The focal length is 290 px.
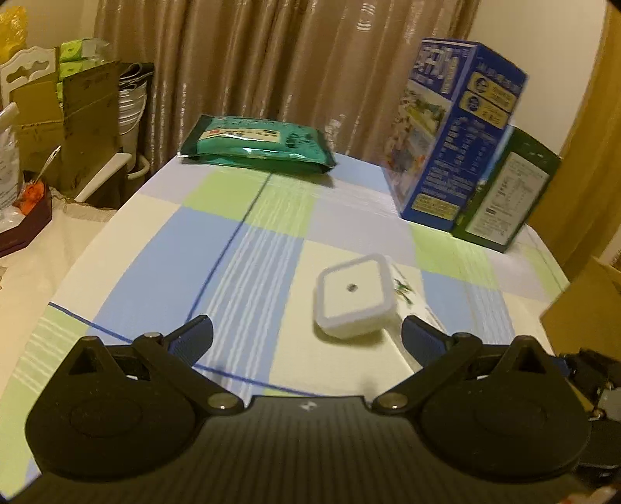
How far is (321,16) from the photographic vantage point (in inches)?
35.69

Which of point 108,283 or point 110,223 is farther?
point 110,223

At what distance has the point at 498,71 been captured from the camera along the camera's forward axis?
247 mm

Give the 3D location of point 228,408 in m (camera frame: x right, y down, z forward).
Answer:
(-0.018, 0.037, 0.057)

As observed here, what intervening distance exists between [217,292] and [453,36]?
1.350 m

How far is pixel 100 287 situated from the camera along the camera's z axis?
0.641 ft

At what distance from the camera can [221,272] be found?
247 millimetres

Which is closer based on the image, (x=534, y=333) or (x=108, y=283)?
(x=108, y=283)

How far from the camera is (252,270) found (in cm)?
25.9

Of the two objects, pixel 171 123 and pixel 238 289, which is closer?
pixel 238 289

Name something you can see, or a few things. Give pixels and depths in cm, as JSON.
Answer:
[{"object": "square white plug-in night light", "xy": [355, 297], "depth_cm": 21.3}]

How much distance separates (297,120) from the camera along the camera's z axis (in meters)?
1.197

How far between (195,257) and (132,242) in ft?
0.221

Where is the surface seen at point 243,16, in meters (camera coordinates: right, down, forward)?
(-0.267, -0.953, 0.884)

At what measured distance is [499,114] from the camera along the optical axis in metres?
0.283

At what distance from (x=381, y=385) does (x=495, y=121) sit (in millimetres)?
339

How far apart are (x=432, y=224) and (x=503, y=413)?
389mm

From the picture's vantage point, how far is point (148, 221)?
0.265m
